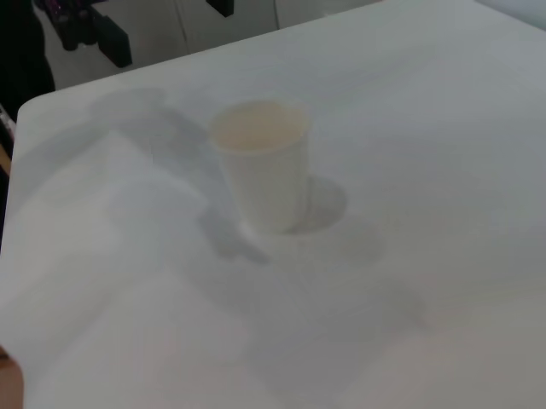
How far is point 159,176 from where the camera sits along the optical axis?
47.9 cm

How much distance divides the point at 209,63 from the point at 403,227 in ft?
1.287

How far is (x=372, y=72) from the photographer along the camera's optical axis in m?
0.587

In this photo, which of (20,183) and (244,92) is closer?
(20,183)

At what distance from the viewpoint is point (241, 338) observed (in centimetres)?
32.5

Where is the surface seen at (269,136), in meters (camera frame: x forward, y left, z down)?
(0.401, 0.008, -0.054)

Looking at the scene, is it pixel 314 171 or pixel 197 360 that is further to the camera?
pixel 314 171

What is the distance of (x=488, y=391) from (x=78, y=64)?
166.9 cm

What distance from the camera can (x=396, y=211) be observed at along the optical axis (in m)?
0.398

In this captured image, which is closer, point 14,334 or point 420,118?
point 14,334

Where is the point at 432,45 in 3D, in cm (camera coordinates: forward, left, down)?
(62.0, -18.3, -19.1)

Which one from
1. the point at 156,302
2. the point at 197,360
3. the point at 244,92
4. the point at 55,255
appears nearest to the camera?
the point at 197,360

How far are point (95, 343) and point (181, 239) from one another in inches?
4.02

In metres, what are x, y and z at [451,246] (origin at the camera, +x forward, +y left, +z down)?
(0.363, -0.121, 0.029)

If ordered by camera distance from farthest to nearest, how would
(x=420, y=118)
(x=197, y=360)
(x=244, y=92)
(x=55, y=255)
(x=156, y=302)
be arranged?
(x=244, y=92) > (x=420, y=118) > (x=55, y=255) > (x=156, y=302) > (x=197, y=360)

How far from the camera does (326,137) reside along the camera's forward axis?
0.495 metres

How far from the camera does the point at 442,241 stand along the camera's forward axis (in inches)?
14.47

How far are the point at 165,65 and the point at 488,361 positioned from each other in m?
0.546

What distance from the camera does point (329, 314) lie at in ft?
1.085

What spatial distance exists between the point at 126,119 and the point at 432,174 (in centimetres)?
33.7

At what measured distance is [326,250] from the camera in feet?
1.230

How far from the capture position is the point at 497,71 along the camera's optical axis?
55.0cm

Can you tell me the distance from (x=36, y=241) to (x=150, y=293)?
130 millimetres
